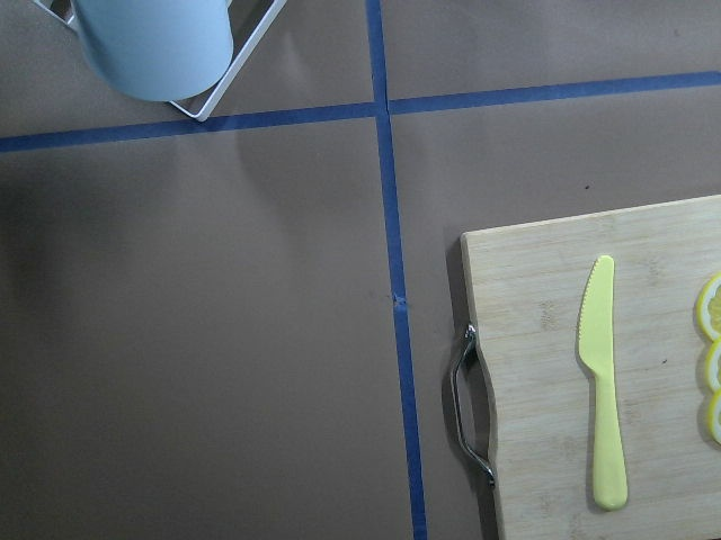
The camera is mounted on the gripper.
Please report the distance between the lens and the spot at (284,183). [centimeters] 36.2 cm.
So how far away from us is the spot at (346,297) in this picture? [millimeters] 366 mm.
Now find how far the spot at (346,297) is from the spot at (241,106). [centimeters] 15.0 cm.
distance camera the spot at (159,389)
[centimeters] 36.7 cm.
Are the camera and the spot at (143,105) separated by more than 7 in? Yes.
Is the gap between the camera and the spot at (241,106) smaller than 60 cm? Yes.
